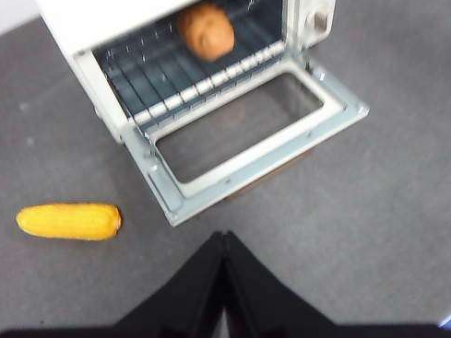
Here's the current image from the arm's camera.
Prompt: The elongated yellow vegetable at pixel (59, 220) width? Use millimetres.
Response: 42 millimetres.

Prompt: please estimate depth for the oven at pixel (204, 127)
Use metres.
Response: 0.610 metres.

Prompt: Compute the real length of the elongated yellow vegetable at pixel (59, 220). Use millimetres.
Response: 134 millimetres.

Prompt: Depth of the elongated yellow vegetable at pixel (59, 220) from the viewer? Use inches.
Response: 20.3 inches.

